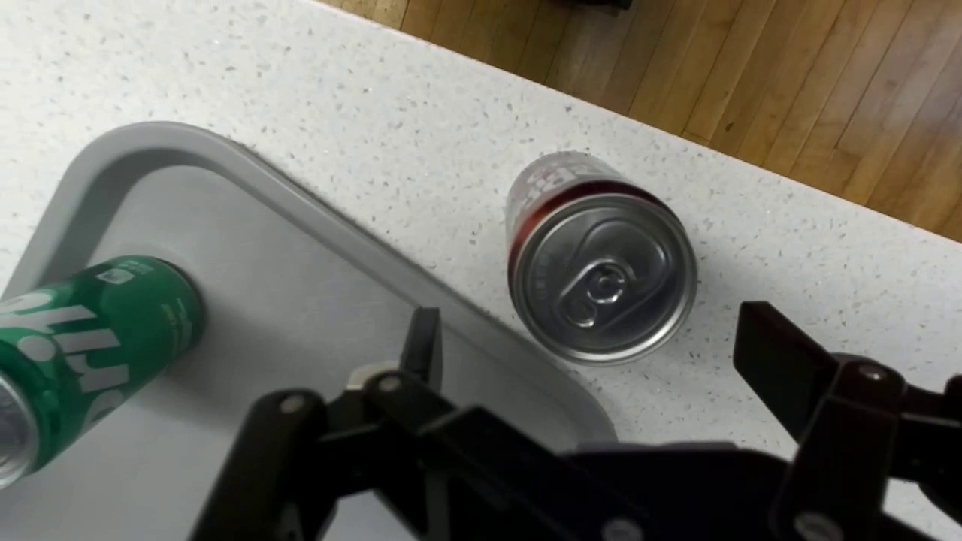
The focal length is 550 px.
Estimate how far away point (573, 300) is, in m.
0.164
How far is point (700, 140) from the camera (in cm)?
110.7
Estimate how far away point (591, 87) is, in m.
1.077
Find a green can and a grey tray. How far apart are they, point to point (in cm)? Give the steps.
Green can: pixel (98, 329), depth ≈ 20.8 cm
Grey tray: pixel (168, 194), depth ≈ 25.9 cm
Offset across the image ≈ 5.8 cm
Depth offset = 25.9 - 20.8 = 5.1 cm
Distance = √(offset across the image² + depth offset²) = √(5.8² + 5.1²) = 7.7 cm
